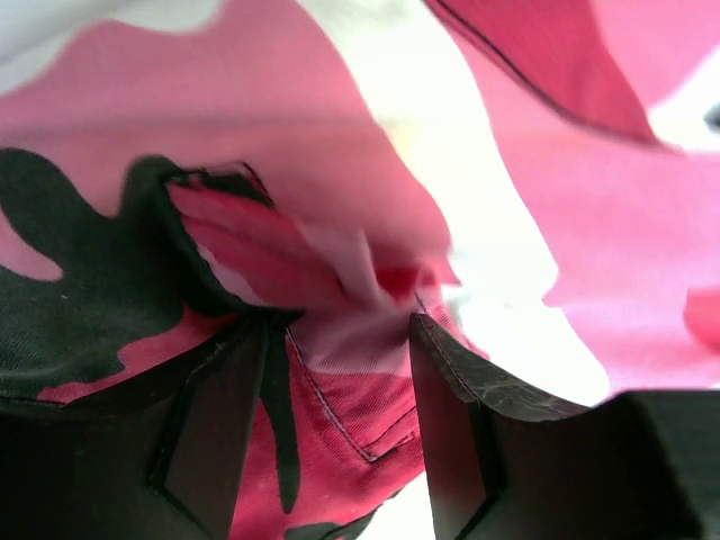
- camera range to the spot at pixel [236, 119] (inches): 4
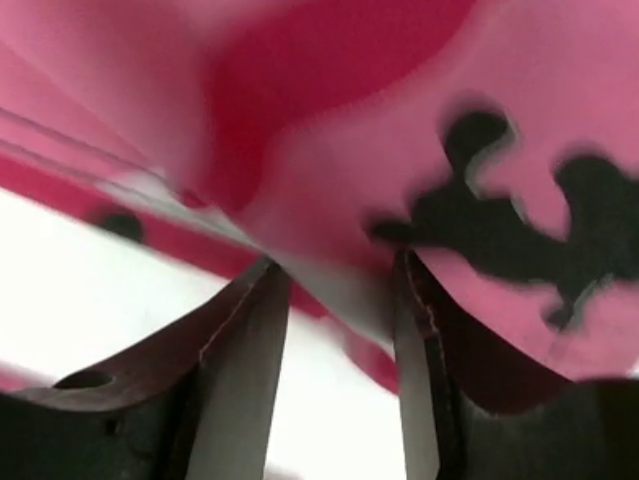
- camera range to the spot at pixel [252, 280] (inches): 5
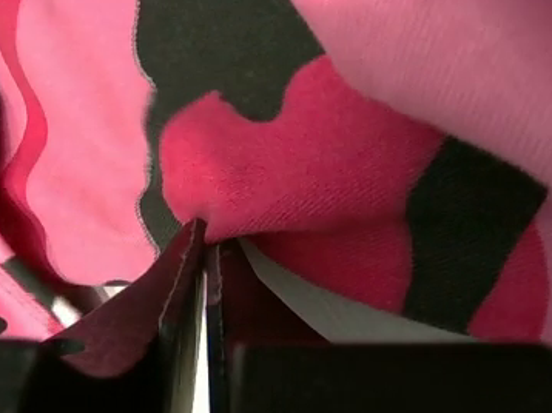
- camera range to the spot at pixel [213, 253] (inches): 5
